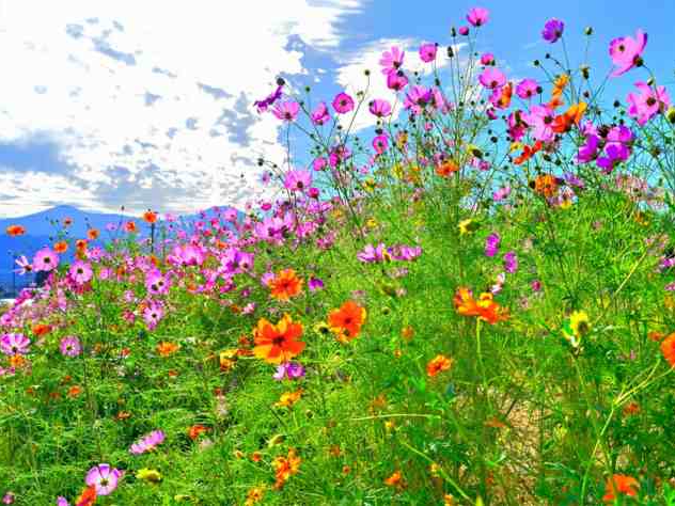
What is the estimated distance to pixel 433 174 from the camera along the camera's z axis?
246cm

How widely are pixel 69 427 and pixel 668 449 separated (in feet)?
7.82

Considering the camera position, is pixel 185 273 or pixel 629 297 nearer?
pixel 629 297

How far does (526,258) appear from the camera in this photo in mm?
2038

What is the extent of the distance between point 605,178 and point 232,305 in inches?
91.2

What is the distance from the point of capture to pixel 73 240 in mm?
4027

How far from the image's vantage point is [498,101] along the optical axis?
2318mm

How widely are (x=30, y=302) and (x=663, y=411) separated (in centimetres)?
458

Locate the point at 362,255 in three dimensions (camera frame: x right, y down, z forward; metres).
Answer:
(0.09, 0.01, 2.10)

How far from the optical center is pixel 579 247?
1817mm

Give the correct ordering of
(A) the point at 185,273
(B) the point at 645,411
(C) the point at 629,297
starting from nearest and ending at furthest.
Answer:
(B) the point at 645,411 < (C) the point at 629,297 < (A) the point at 185,273

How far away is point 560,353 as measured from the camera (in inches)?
56.5

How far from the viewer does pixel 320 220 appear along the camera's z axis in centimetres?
294

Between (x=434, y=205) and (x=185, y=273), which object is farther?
(x=185, y=273)

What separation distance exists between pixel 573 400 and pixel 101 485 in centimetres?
141

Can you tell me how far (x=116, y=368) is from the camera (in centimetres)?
304

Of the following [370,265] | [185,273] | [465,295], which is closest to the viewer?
[465,295]

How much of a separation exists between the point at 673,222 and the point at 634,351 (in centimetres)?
45

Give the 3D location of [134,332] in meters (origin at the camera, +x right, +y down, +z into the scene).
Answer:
(-1.26, 0.49, 3.48)

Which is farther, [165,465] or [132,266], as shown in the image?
[132,266]

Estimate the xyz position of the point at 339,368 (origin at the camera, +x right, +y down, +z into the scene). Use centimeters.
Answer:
(1, 45, 218)

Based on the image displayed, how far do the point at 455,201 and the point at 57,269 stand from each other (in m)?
2.49

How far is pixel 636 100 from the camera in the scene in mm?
1672
